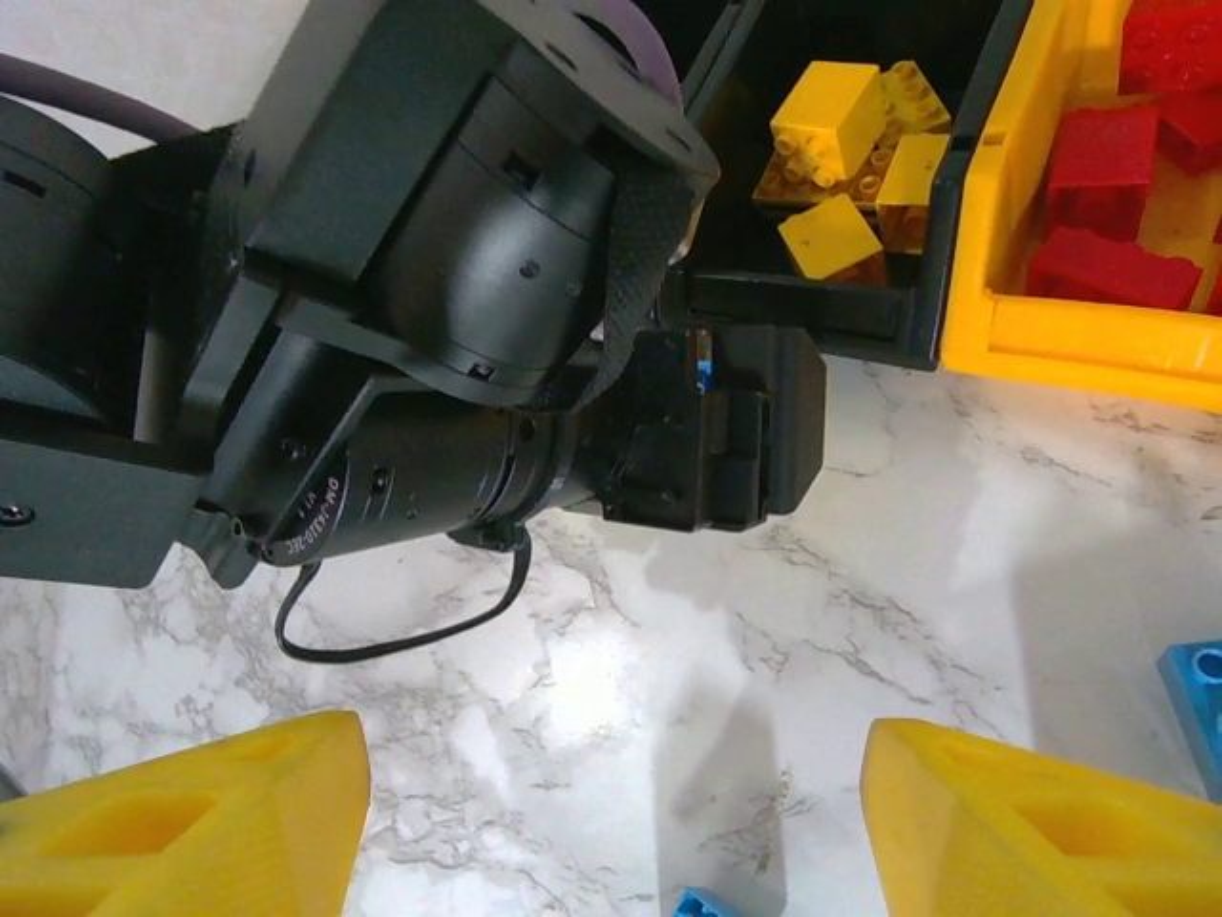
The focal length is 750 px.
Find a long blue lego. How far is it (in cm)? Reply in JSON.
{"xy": [1190, 667], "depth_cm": 20.8}
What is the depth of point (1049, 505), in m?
0.26
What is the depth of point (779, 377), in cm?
23.1
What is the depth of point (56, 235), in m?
0.12
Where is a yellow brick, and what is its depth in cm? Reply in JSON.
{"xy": [829, 123], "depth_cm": 30.8}
